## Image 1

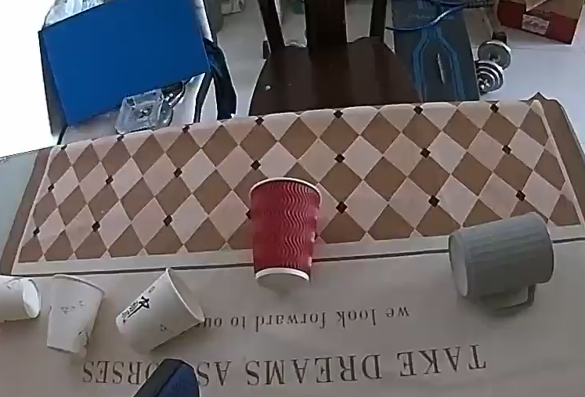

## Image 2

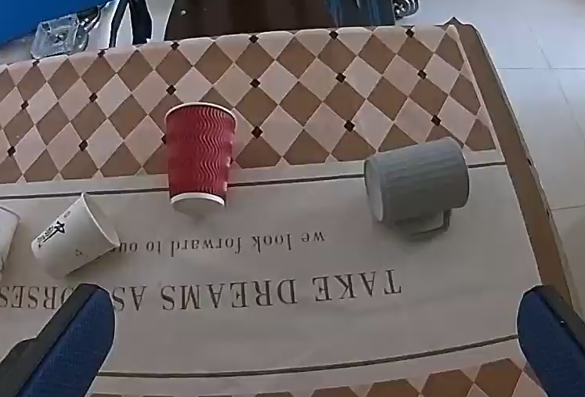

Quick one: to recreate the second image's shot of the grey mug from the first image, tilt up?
no
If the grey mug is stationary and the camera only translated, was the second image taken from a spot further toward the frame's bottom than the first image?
yes
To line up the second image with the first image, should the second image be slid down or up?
down
